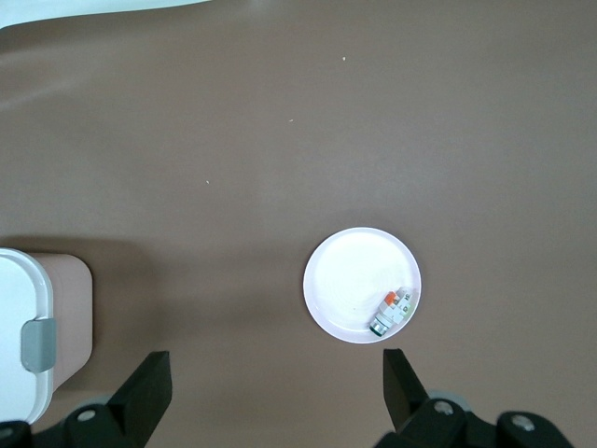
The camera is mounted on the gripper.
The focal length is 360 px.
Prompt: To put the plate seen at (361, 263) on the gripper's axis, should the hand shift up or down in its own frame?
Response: down

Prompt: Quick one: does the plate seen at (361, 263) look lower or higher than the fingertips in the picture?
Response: higher

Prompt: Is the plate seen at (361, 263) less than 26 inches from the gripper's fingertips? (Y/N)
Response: Y

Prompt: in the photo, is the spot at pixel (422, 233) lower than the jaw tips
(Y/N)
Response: N

